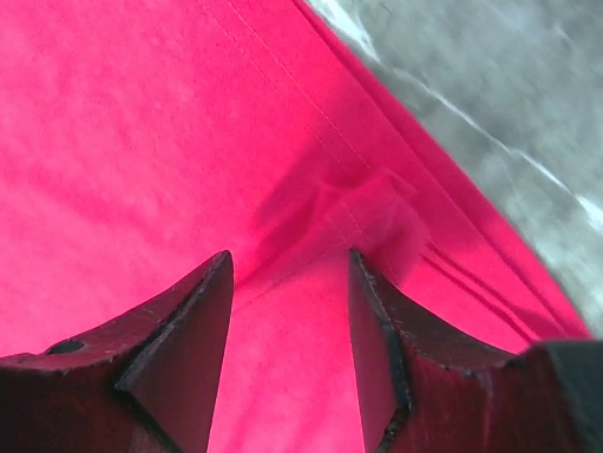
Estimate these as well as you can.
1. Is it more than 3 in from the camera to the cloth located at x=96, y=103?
Yes.
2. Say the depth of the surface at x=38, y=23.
Roughly 14.4 cm from the viewpoint.
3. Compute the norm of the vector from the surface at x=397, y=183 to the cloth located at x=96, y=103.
That's roughly 10.2 cm.
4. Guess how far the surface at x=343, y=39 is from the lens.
13.7 cm, roughly.
